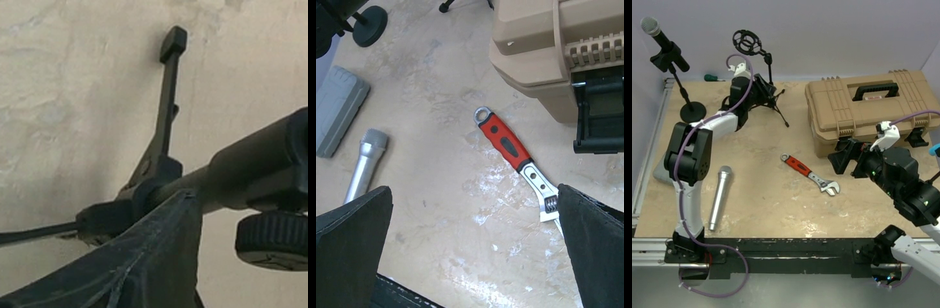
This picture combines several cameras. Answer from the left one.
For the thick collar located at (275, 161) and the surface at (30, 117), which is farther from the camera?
surface at (30, 117)
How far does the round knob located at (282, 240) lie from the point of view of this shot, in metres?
0.122
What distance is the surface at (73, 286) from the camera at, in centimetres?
9.1
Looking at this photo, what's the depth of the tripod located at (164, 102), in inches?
10.8
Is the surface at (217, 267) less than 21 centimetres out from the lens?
Nope.
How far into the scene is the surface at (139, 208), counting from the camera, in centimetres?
20.2
